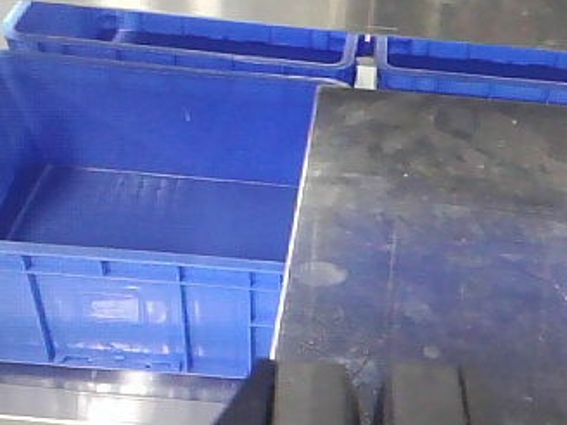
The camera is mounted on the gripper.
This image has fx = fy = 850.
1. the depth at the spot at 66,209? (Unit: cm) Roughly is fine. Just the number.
107
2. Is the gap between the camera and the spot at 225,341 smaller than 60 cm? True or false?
false
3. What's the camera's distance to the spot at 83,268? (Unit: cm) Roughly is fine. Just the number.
79
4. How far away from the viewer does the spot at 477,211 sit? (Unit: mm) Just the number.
455
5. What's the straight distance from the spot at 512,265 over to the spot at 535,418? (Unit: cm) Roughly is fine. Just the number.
9
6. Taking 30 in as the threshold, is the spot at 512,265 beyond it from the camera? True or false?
false
